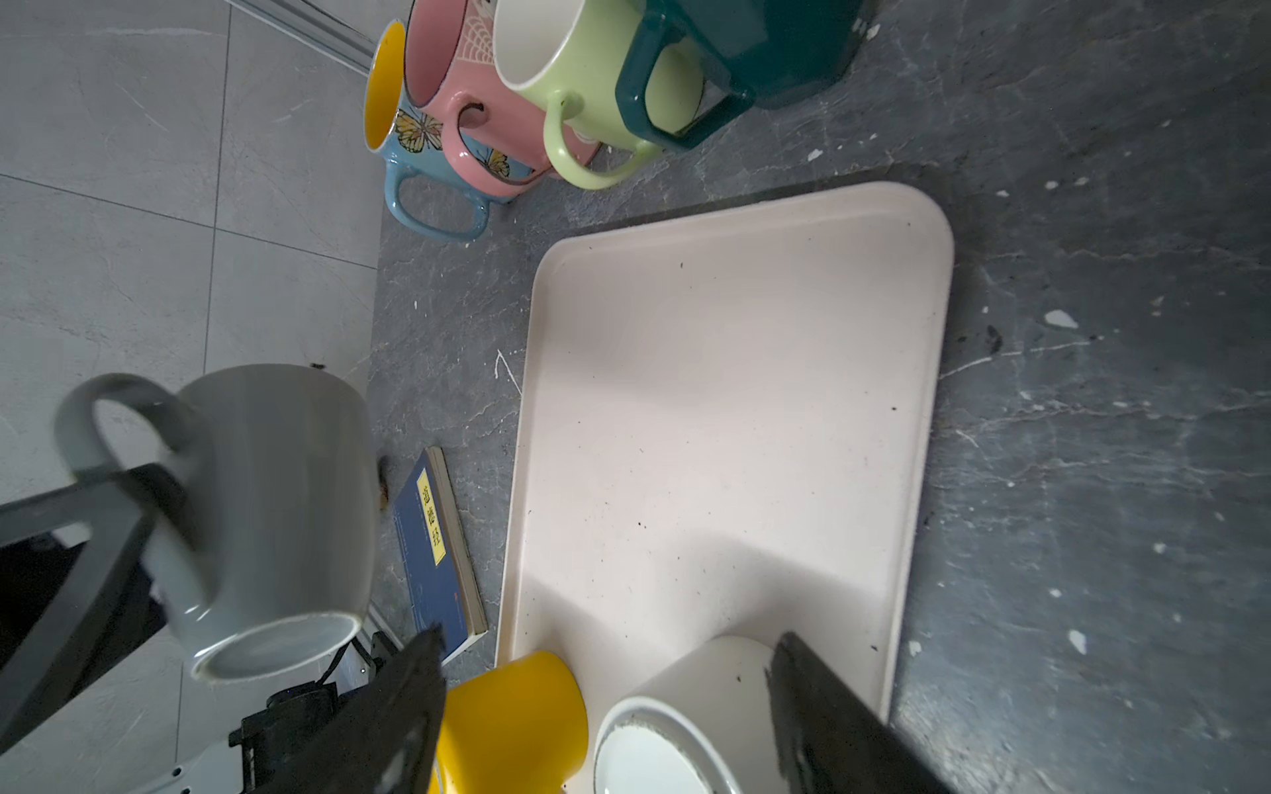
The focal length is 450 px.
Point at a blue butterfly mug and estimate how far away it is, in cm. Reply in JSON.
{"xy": [404, 133], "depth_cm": 31.7}
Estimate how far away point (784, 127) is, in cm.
23.4
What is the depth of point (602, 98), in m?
0.226
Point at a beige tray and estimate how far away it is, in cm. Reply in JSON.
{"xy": [735, 351], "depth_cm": 24.5}
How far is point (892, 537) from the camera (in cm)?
18.9
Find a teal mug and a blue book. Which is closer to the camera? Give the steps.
Teal mug: at (778, 51), depth ≈ 18.4 cm
Blue book: at (425, 514), depth ≈ 47.0 cm
Depths: 18.4 < 47.0
Answer: teal mug
